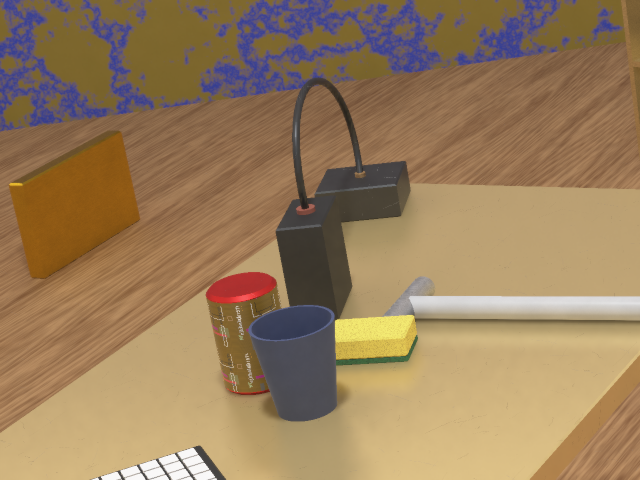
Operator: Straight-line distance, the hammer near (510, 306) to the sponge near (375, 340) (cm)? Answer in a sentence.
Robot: It comes to 15cm.
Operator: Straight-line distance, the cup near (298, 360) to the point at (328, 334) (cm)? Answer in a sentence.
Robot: It comes to 4cm.
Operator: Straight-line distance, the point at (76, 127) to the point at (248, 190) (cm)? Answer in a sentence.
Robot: It comes to 104cm.
